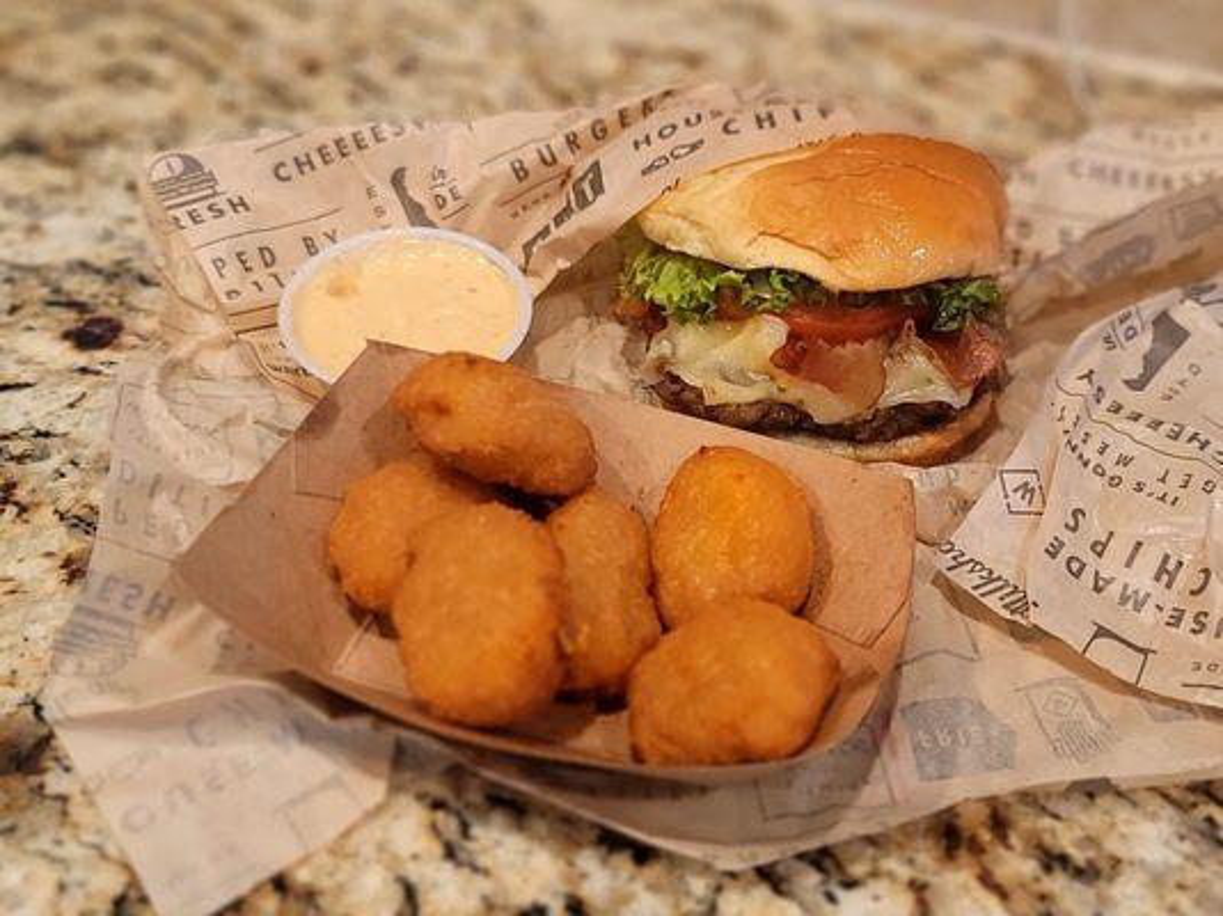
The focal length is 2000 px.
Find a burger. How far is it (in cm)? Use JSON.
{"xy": [827, 294], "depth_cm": 54.2}
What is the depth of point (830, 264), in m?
0.529
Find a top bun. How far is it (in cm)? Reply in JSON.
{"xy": [843, 211], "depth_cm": 53.2}
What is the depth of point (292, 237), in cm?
55.3
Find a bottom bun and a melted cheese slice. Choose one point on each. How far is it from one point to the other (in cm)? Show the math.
Bottom bun: pixel (855, 436), depth ≈ 55.3 cm
Melted cheese slice: pixel (761, 381), depth ≈ 54.8 cm
Offset across the image ≈ 3.0 cm
Depth offset = 55.3 - 54.8 = 0.5 cm
Straight-line distance = sqrt(offset across the image^2 + depth offset^2) = sqrt(3.0^2 + 0.5^2) = 3.0 cm
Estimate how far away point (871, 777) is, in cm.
44.8
